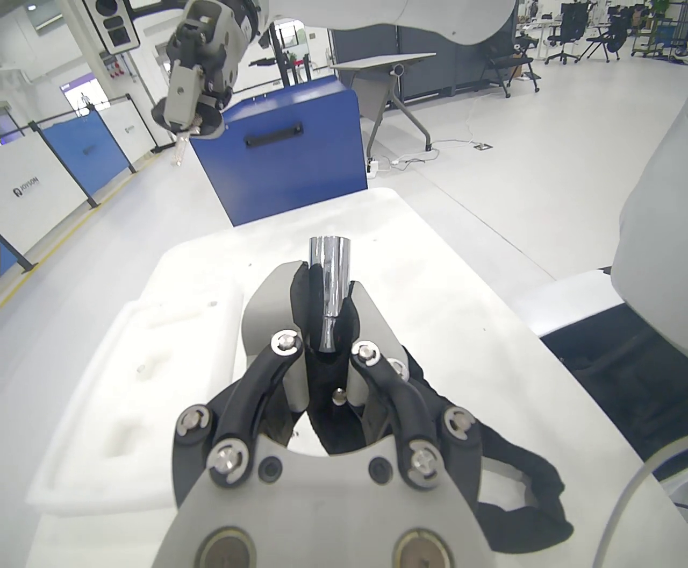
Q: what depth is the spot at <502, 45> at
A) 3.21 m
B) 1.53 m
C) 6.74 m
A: A)
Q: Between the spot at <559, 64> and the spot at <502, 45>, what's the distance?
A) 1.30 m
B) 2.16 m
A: B)
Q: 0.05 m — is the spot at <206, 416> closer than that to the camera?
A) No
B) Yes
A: A)
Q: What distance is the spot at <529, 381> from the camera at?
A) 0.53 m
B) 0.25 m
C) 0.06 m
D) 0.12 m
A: B)
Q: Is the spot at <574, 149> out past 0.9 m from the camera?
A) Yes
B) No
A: A)
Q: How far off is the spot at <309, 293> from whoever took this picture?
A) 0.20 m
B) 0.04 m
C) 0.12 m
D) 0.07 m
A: C)
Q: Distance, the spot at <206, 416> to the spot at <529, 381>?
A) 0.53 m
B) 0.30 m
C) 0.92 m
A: B)
